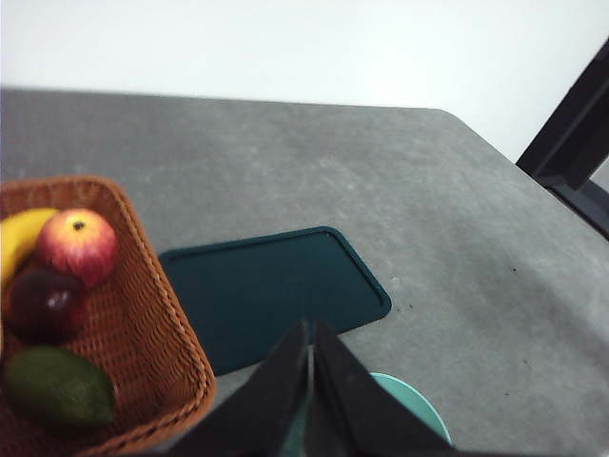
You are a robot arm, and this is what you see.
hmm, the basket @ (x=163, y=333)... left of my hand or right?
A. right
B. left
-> B. left
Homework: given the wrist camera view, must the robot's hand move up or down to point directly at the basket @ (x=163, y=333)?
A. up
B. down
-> B. down
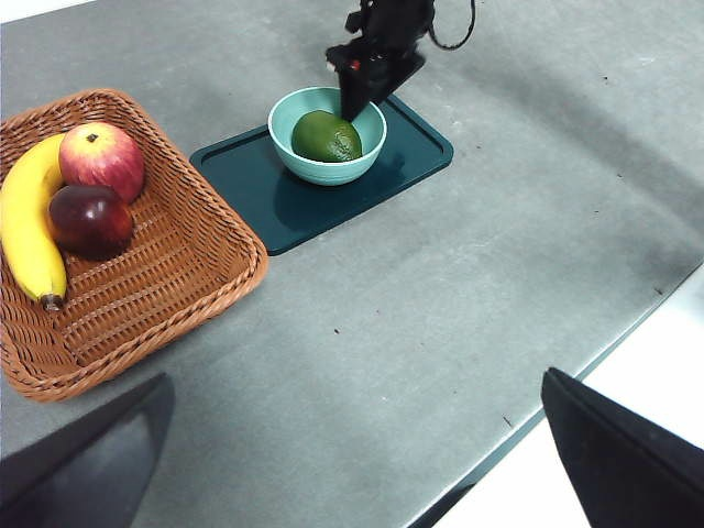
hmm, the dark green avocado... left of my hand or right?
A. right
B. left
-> B. left
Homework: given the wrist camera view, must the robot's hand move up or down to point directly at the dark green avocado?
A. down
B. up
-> B. up
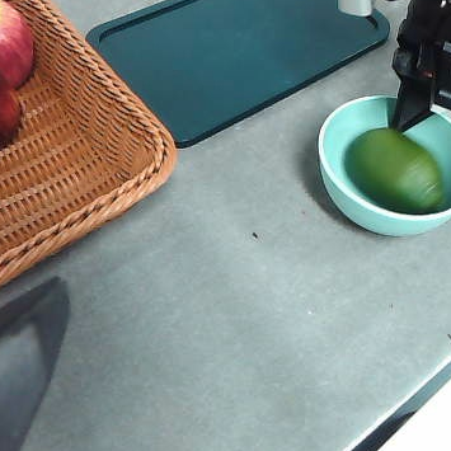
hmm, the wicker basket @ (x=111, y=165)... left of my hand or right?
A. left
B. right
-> A. left
